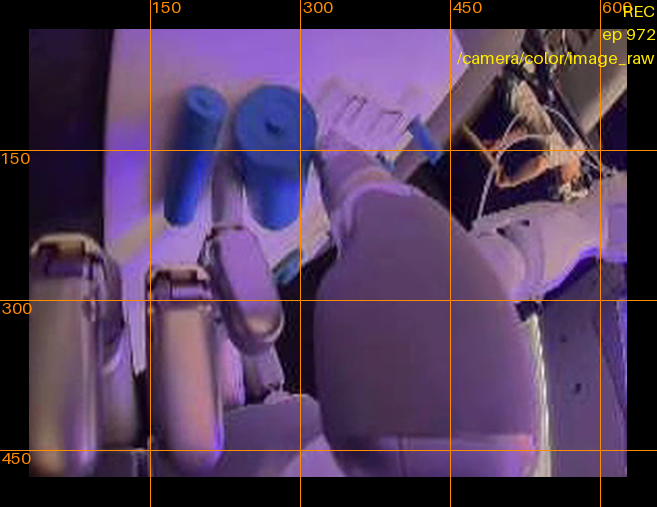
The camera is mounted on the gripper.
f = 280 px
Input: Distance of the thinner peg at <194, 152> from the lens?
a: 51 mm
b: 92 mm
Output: b
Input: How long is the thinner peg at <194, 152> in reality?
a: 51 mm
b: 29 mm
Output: a
